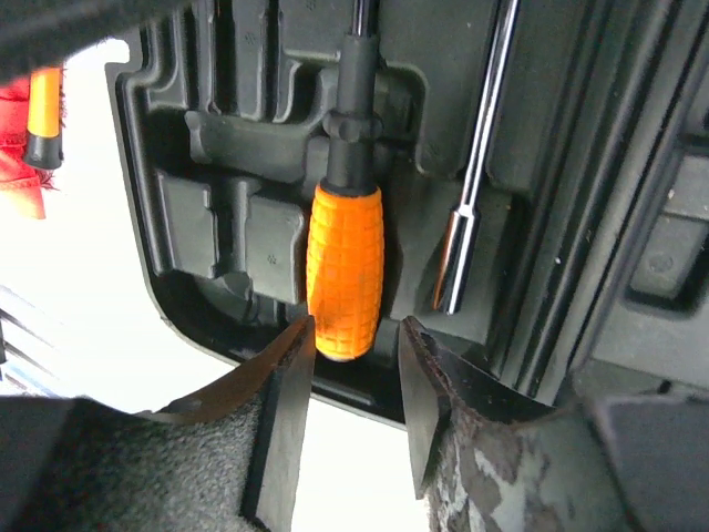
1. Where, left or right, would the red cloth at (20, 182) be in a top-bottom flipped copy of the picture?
Left
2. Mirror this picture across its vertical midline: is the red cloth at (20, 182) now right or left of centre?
Right
